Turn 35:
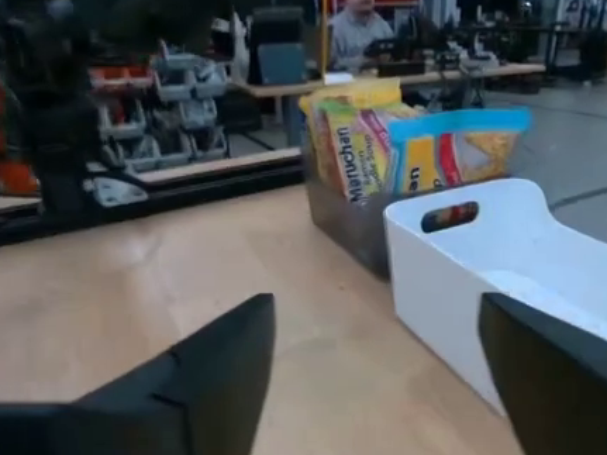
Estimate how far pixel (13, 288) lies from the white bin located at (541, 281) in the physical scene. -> ~458 millimeters
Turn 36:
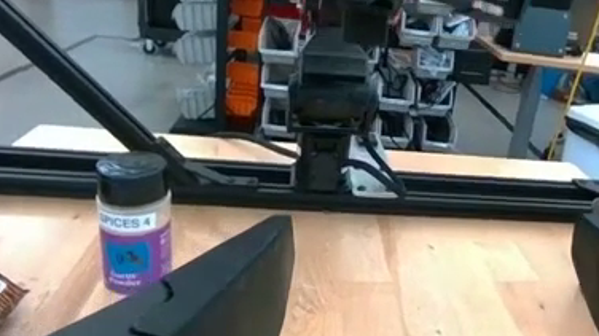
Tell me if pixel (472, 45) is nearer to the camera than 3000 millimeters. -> yes
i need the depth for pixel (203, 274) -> ~79 millimeters
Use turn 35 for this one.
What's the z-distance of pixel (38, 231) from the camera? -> ~516 millimeters
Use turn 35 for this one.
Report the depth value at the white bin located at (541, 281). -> ~361 millimeters
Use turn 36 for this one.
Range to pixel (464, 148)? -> ~2786 millimeters
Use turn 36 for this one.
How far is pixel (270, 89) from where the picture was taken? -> ~2184 millimeters
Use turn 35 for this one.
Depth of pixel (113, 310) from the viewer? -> ~375 millimeters
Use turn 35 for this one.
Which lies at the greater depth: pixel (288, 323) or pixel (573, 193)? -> pixel (573, 193)
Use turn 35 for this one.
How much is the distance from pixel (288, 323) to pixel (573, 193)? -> ~2943 millimeters
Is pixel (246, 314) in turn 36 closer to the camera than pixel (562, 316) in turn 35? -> yes
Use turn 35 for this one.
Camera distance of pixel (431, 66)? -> ~2548 millimeters
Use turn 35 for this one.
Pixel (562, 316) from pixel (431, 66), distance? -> ~2490 millimeters
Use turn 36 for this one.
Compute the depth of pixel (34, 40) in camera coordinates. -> ~488 millimeters
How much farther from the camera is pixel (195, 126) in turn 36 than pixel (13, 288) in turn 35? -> 2278 millimeters
